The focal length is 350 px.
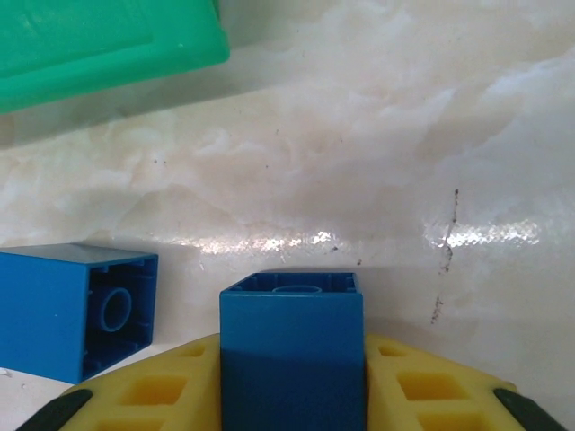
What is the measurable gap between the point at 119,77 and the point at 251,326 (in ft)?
0.238

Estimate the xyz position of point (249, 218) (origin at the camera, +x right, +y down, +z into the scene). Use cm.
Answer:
(-1.2, 0.0, 11.3)

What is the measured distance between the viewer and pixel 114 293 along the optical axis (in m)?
0.103

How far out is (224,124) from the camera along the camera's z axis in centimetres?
11.6

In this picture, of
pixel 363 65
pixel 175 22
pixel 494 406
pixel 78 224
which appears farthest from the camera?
pixel 78 224

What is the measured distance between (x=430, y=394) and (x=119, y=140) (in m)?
0.121

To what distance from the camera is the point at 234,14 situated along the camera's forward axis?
0.378 ft

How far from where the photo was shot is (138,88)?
0.404ft

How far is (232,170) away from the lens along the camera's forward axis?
4.52 inches

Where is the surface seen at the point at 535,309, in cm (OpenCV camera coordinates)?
(6.7, 2.4, 9.4)

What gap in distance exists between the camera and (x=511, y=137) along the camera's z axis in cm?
9.6

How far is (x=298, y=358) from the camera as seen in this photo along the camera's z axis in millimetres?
77

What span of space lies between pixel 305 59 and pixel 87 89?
0.063 m

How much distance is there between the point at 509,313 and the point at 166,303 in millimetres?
105

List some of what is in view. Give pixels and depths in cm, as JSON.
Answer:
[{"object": "green container", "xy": [100, 40], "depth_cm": 8.5}, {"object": "blue lego", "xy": [292, 346], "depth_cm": 7.7}]

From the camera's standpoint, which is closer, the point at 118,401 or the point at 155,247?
the point at 118,401

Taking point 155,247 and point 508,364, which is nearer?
point 508,364

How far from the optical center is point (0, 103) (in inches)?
3.89
